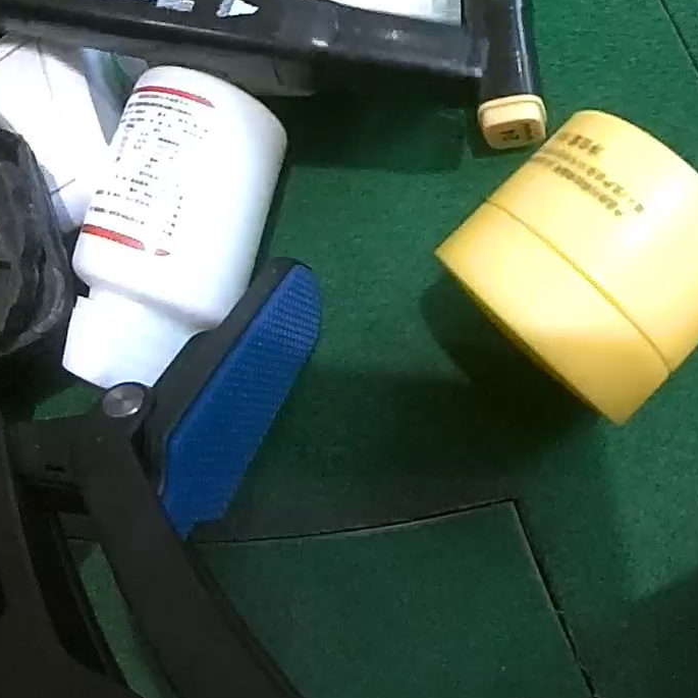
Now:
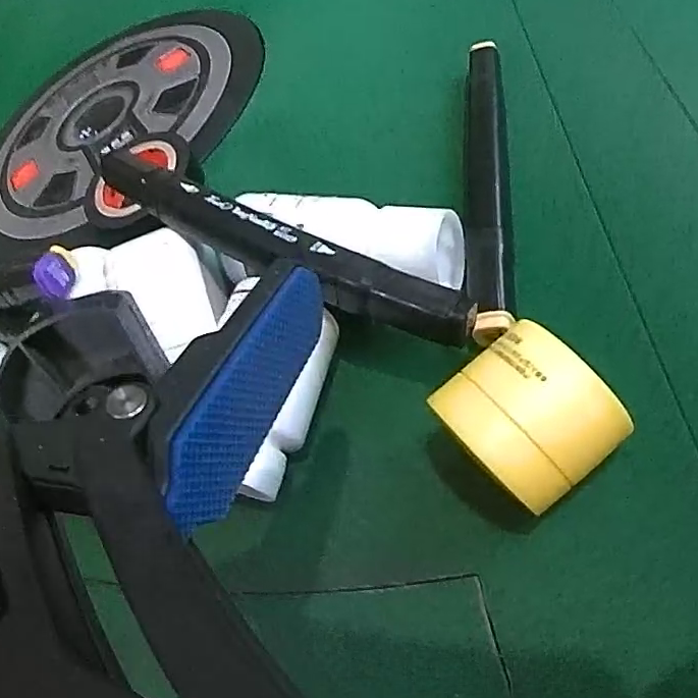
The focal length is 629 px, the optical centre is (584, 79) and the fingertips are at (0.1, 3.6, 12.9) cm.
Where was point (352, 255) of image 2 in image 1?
[289, 1]
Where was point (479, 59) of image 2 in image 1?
out of view
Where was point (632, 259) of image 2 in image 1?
[692, 21]
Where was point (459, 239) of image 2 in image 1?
out of view
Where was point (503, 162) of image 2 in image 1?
out of view
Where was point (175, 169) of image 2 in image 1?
out of view
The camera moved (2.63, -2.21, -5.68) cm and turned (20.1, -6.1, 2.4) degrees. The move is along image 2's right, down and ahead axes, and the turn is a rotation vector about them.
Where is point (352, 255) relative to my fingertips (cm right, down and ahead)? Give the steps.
Same point in image 1: (289, 1)
Lens distortion: too large to triangulate
Estimated depth ≈ 16.1 cm
Right of the camera ≈ -6.4 cm
Down from the camera ≈ 4.9 cm
From the fingertips = (right, down, depth) - fingertips = (-6.4, 4.9, 16.1) - (0.1, 3.6, 12.9) = (-6.5, 1.3, 3.2) cm
Would closing now pinch that exact spot? no
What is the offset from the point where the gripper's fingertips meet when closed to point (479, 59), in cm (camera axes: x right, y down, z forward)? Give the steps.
Same point in image 1: out of view, so can't triangulate
Estimated depth ≈ 27.0 cm
Right of the camera = (x - centre x) * depth / focal length = (479 - 584) * 27.0 / 629 = -4.5 cm
Down from the camera = (y - centre y) * depth / focal length = (59 - 79) * 27.0 / 629 = -0.9 cm
From the fingertips = (right, down, depth) - fingertips = (-4.5, -0.9, 27.0) - (0.1, 3.6, 12.9) = (-4.6, -4.5, 14.1) cm
Would closing now pinch that exact spot? no
